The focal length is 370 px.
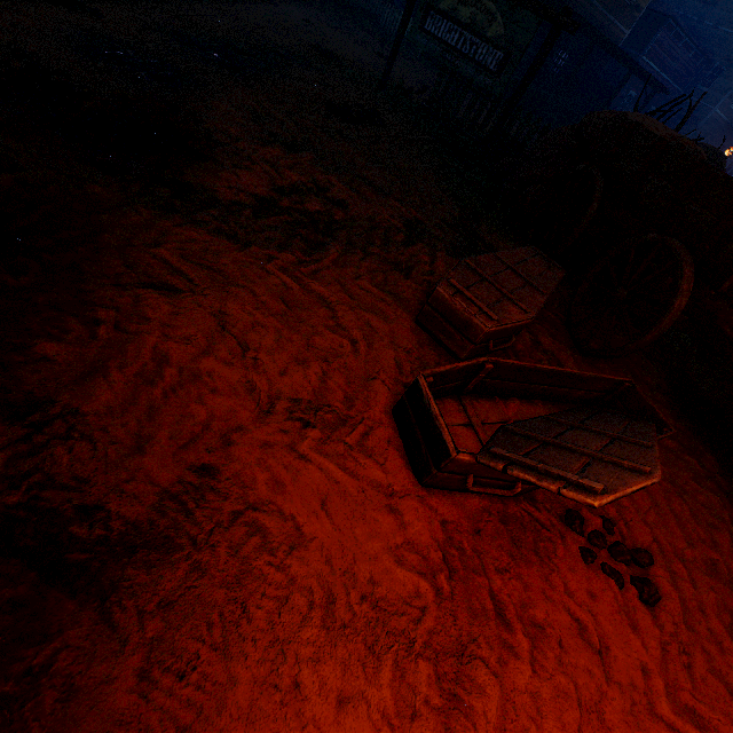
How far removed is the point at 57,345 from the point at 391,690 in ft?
6.37

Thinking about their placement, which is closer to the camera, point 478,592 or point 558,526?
point 478,592

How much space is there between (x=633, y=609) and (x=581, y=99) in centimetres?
2904

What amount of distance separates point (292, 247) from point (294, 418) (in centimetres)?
153

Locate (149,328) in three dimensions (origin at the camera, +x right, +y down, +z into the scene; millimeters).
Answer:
(-1116, -197, 1885)

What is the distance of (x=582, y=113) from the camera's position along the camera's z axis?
2208cm

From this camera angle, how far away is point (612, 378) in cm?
272

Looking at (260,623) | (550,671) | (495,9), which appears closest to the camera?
(260,623)

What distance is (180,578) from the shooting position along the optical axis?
4.20 feet

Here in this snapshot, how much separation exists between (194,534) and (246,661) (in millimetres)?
456

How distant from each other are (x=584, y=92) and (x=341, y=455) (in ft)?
97.8

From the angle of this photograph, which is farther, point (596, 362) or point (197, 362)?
point (596, 362)

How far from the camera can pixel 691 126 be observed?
1186 inches

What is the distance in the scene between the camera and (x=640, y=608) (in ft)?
6.30

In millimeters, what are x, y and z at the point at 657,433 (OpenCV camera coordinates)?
(1957, 450, 2461)

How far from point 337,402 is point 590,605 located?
1.62 m

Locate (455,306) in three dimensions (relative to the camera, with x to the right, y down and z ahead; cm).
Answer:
(62, -42, 255)

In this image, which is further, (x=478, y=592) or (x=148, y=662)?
(x=478, y=592)

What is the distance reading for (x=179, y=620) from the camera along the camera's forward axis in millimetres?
1209

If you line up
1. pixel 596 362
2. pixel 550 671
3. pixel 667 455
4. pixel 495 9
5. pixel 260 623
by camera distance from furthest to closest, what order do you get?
pixel 495 9 > pixel 596 362 > pixel 667 455 > pixel 550 671 > pixel 260 623

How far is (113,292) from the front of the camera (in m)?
1.93

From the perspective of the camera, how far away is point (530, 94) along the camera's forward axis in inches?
696

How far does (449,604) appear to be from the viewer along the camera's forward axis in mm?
1588
